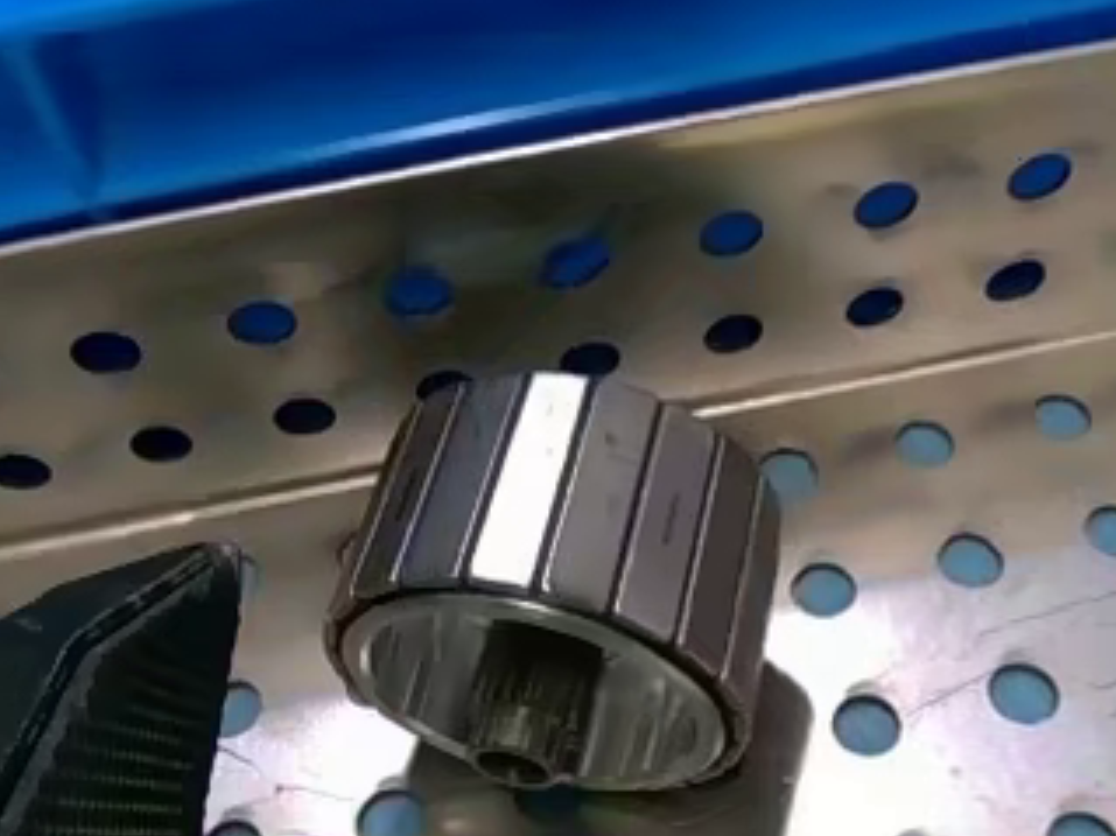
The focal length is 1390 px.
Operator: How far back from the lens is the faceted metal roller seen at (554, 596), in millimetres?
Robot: It's about 96 millimetres away.
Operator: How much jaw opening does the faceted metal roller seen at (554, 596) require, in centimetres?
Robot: I'd put it at 3.2 centimetres.
